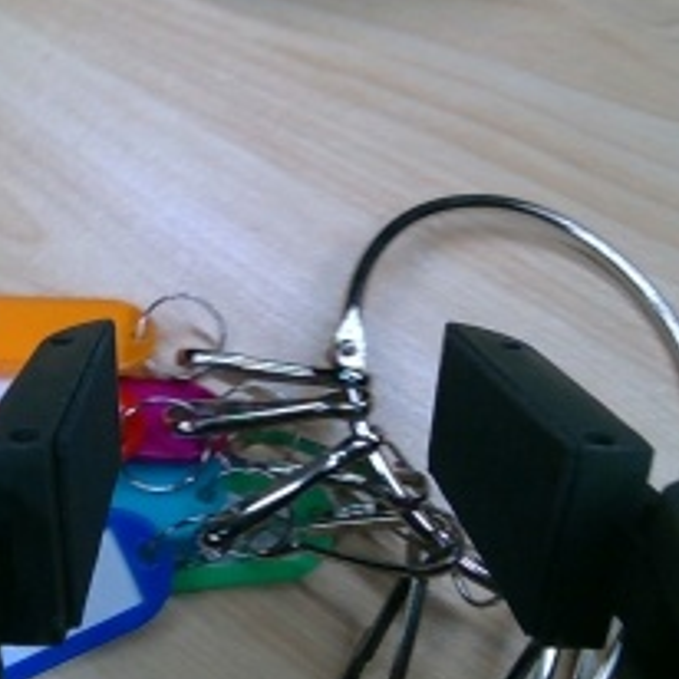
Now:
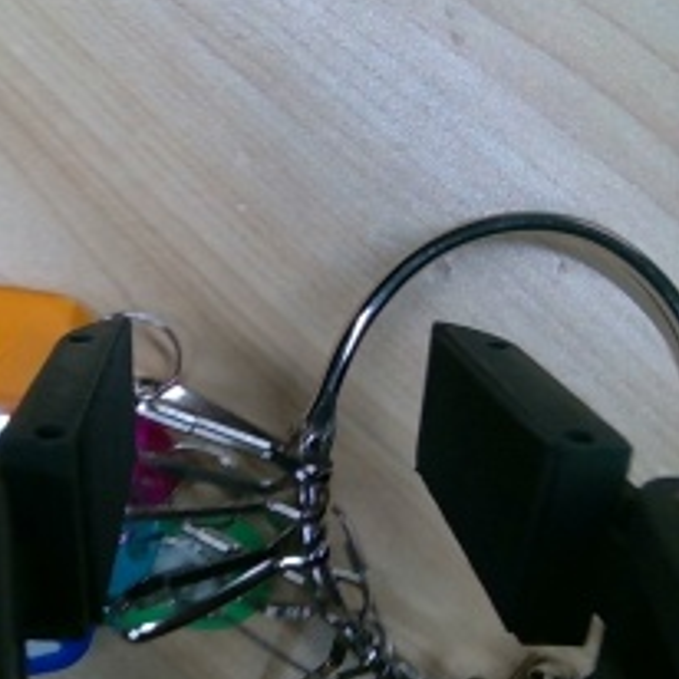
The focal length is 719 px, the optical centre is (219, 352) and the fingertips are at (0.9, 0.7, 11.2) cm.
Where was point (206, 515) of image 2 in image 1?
[271, 424]
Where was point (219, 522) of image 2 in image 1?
[282, 434]
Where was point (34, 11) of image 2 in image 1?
[86, 121]
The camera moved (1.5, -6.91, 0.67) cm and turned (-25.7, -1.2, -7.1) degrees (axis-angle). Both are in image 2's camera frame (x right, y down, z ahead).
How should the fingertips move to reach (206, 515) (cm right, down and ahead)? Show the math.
Match in image 1: (271, 424)
Lens distortion: small
With the camera's turn undone = (271, 424) rotated by (25.7, 1.2, 7.1) degrees = (301, 99)
Parallax in y = 99 − 515 = -416 px
Pixels from centre = 99 − 352 = -253 px
Depth = (focal length × move down − pixels from centre × move ahead) / parallax = (719 × (-6.91) − (-253) × 0.67) / (-416) = (-4968.29 − (-169.51)) / (-416) = -4798.78 / (-416) = 11.5 cm
Right of the camera = (x − centre x) × depth / focal length = (206 − 219) × 11.5 / 719 = -0.2 cm
Down from the camera = (y − centre y) × depth / focal length = (515 − 352) × 11.5 / 719 = 2.6 cm
From the fingertips = (right, down, depth) − fingertips = (-0.2, 2.6, 11.5) − (0.9, 0.7, 11.2) = (-1.1, 1.9, 0.3) cm
Between the fingers? no
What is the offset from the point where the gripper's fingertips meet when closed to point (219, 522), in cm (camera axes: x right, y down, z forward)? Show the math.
Match in image 1: (282, 434)
Lens distortion: small
With the camera's turn undone = (282, 434) rotated by (25.7, 1.2, 7.1) degrees = (311, 111)
Parallax in y = 111 − 522 = -411 px
Pixels from centre = 111 − 352 = -241 px
Depth = (focal length × move down − pixels from centre × move ahead) / parallax = (719 × (-6.91) − (-241) × 0.67) / (-411) = (-4968.29 − (-161.47)) / (-411) = -4806.82 / (-411) = 11.7 cm
Right of the camera = (x − centre x) × depth / focal length = (219 − 219) × 11.7 / 719 = 0.0 cm
Down from the camera = (y − centre y) × depth / focal length = (522 − 352) × 11.7 / 719 = 2.8 cm
From the fingertips = (right, down, depth) − fingertips = (0.0, 2.8, 11.7) − (0.9, 0.7, 11.2) = (-0.9, 2.1, 0.5) cm
Between the fingers? no
